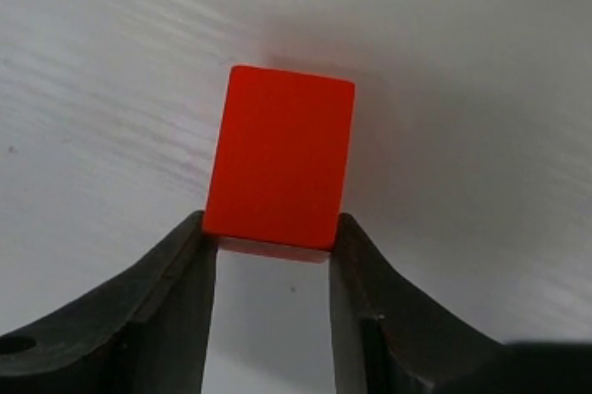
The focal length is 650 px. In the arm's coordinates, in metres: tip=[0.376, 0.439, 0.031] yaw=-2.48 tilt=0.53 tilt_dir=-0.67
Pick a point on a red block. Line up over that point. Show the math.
Red block: pixel (276, 188)
Spot straight below the gripper: (271, 226)
Offset right in the image ~ 0.004 m
Offset up in the image ~ 0.017 m
Image right, in the arm's axes = (cos(yaw), sin(yaw)) = (cos(-2.48), sin(-2.48)) = (-0.789, -0.614)
Image up, in the arm's axes = (-sin(yaw), cos(yaw)) = (0.614, -0.789)
Move = offset right * image right + offset up * image up = 0.004 * (-0.789, -0.614) + 0.017 * (0.614, -0.789) = (0.007, -0.016) m
Goal = tip + move = (0.376, 0.439) + (0.007, -0.016) = (0.383, 0.423) m
Distance to move = sqrt(0.007**2 + (-0.016)**2) = 0.017 m
Lined up to begin with (within 0.02 m)? 0.017 < 0.02, so yes
